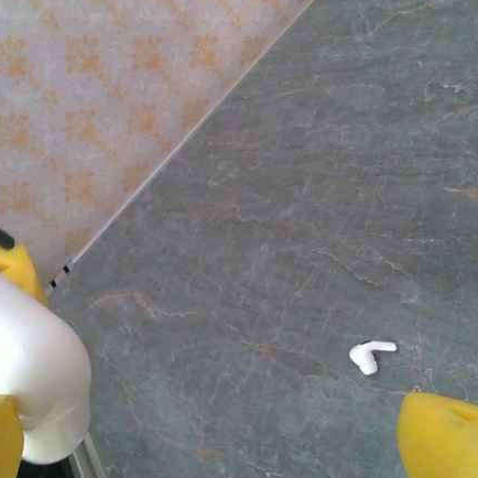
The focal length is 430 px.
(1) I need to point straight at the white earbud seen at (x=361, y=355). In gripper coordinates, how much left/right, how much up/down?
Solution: 10.8cm right, 12.9cm down
